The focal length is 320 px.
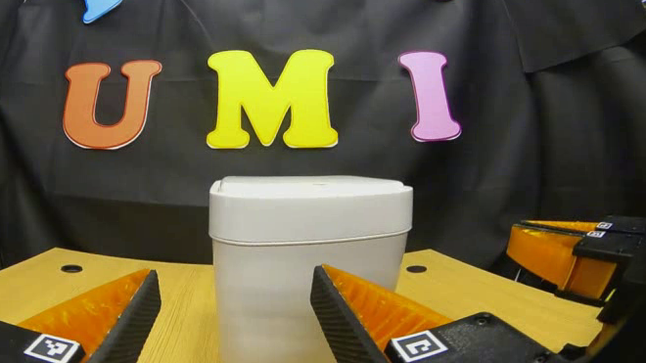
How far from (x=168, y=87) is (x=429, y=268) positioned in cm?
85.0

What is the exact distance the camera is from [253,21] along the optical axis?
29.62 inches

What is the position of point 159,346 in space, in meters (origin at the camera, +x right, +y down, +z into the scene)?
(-0.206, 0.279, 0.343)

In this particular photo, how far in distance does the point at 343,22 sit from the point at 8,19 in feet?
3.576

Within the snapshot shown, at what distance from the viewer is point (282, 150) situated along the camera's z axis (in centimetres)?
78.8

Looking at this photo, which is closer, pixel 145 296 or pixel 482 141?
pixel 145 296

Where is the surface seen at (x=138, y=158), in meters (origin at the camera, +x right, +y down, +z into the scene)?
(-0.466, -0.060, 0.696)

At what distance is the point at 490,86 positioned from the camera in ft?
2.661

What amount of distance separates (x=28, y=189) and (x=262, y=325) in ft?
2.773

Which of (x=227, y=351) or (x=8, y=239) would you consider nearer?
(x=227, y=351)

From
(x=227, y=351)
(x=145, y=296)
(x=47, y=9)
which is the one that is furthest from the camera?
(x=47, y=9)

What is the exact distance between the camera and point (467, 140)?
2.737ft

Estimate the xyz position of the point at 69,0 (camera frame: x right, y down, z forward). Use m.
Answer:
(-0.775, -0.653, 0.584)

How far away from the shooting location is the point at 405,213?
28.1cm

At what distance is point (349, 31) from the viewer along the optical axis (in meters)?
0.799

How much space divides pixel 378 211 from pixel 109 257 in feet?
2.406

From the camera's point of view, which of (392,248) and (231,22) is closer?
(392,248)

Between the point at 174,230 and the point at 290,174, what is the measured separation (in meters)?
0.341

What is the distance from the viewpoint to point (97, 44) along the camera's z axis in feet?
2.101

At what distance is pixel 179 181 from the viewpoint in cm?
72.8

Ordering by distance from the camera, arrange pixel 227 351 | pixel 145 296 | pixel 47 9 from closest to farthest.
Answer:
pixel 145 296 < pixel 227 351 < pixel 47 9

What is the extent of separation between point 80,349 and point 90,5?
3.509 ft

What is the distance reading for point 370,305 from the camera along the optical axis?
122 millimetres
